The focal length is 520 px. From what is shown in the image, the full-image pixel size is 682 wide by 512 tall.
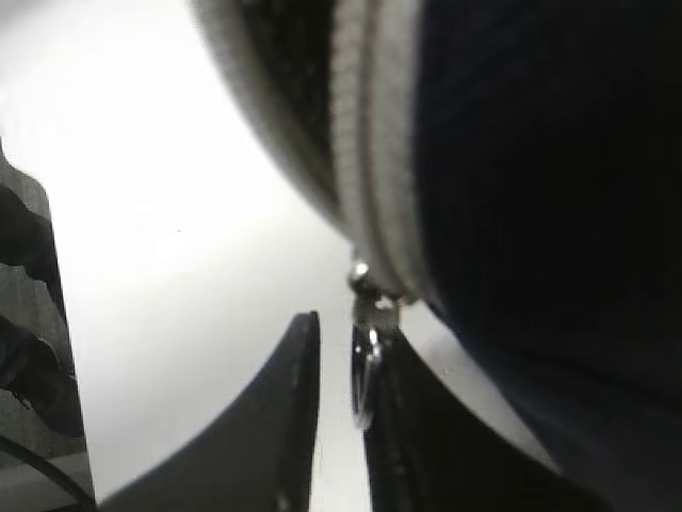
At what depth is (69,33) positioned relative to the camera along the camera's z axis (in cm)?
34.8

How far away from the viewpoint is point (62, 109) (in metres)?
0.31

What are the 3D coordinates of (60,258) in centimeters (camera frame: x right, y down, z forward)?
(-13.6, 1.1, 25.3)

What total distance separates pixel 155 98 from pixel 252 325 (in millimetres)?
154

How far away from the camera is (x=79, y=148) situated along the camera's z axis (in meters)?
0.29

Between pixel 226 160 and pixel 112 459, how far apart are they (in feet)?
0.43

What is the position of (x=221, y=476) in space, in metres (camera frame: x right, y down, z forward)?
(-0.014, 0.028, 0.062)

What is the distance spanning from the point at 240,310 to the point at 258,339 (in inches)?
0.61

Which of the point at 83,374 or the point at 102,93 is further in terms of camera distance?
the point at 102,93

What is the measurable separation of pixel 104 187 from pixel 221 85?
0.08 m

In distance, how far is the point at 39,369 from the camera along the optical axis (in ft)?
3.30

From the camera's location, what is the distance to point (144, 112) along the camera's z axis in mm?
284

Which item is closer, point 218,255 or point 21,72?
point 218,255

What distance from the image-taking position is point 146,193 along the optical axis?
10.03 inches

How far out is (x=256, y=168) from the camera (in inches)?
9.38

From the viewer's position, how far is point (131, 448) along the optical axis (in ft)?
0.64

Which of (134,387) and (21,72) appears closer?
(134,387)

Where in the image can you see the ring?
(362, 378)
